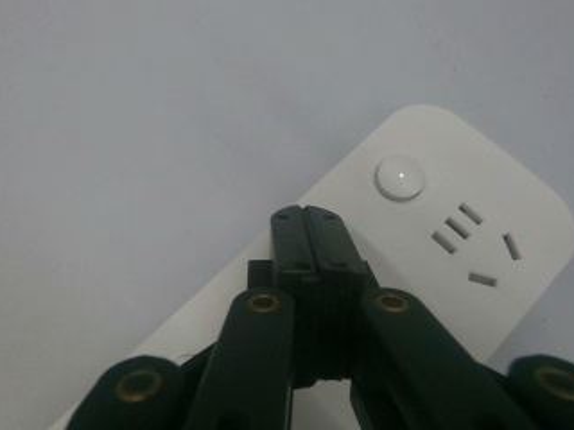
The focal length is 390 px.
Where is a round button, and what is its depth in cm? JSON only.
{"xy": [399, 171], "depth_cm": 11.8}
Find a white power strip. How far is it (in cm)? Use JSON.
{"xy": [460, 224], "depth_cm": 11.4}
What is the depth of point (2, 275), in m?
0.142
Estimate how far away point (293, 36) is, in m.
0.177
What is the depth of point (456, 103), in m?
0.165
